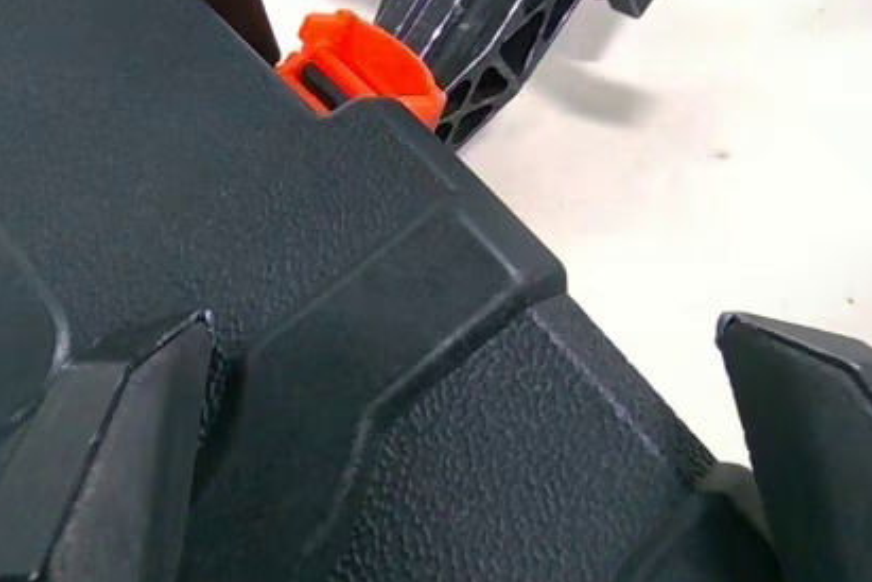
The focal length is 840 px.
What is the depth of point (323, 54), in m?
0.137
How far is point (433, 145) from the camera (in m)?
0.114
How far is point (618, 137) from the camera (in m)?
0.177
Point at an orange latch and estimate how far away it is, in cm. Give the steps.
Location: (346, 62)
Edges: (303, 45), (440, 118)
Span in the image = √((440 − 303)² + (118 − 45)²) = 155 px
Physical span ≈ 2.6 cm
Distance from the camera = focal length × physical span ÷ span in the image = 840 × 2.6 ÷ 155 = 14.1 cm
